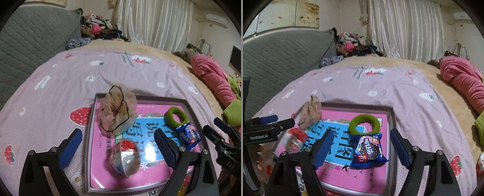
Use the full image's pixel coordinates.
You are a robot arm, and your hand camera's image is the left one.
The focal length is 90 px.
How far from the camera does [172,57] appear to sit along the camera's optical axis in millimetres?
920

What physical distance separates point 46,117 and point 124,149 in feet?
0.687

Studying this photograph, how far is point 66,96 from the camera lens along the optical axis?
246mm

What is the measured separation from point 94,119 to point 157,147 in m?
0.157

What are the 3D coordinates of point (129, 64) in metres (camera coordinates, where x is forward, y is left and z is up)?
(0.447, -0.055, 0.197)

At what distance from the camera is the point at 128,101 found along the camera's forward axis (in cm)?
19.6

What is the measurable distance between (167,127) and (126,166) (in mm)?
158

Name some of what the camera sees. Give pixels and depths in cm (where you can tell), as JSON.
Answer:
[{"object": "shallow grey-rimmed rectangular tray", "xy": [90, 128], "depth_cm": 17.4}, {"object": "white pleated curtain", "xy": [150, 22]}, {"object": "quilted grey headboard", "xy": [30, 38]}, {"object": "rolled pink garment", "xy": [213, 78]}]

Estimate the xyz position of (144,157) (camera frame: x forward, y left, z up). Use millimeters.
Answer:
(163, -52, -110)

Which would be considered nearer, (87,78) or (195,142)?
(195,142)

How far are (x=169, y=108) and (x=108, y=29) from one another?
1.667 meters

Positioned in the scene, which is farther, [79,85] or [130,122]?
[79,85]

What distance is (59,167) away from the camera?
4.6 centimetres

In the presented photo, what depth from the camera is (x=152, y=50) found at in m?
0.927

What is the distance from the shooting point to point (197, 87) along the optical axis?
1.341ft

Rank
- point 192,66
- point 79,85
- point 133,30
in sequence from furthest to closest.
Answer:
point 133,30 → point 192,66 → point 79,85

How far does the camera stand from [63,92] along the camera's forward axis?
0.255 meters

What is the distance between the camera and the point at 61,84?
0.281 m
